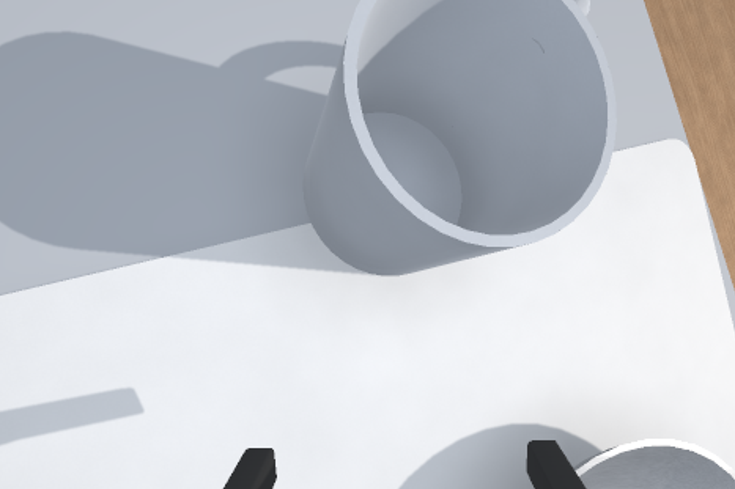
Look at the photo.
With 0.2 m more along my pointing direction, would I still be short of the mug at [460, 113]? no
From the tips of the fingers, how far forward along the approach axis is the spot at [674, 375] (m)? 0.131 m
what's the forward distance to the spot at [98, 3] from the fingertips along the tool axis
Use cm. 9.1 cm
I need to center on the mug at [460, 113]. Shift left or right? right
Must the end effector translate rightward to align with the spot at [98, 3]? no
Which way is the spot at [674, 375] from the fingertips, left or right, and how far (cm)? 15.7 cm right
